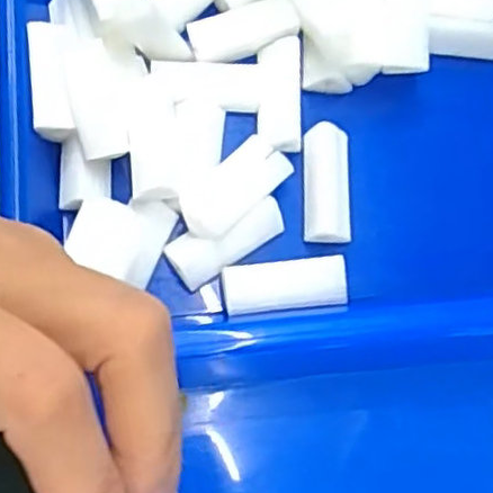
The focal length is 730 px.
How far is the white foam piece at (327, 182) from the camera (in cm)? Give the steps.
Edge pixels: (326, 121), (327, 244)
True span ≈ 4.9 cm
Span in pixels = √((327 - 326)² + (244 - 121)²) = 123 px
Distance = focal length × true span / span in pixels = 730 × 4.9 / 123 = 29.1 cm
